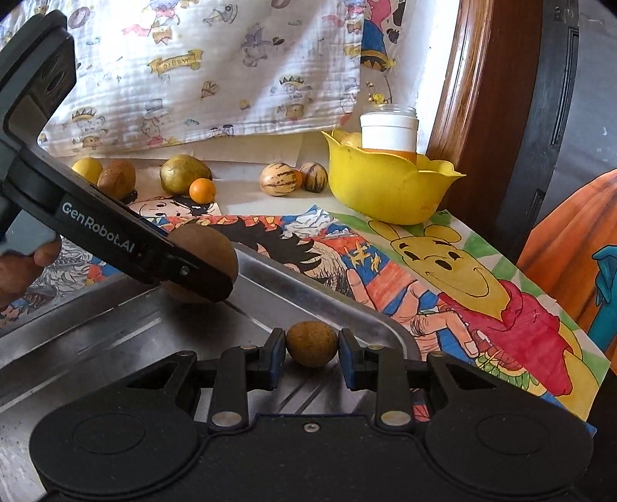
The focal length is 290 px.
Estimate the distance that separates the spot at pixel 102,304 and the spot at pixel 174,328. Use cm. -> 6.0 centimeters
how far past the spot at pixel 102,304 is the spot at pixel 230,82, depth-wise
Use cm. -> 17.7 centimeters
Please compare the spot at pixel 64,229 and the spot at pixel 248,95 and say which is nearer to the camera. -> The spot at pixel 64,229
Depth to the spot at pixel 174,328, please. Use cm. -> 16.6 centimeters
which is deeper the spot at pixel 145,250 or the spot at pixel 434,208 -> The spot at pixel 434,208
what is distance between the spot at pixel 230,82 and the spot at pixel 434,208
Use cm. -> 33.9 centimeters
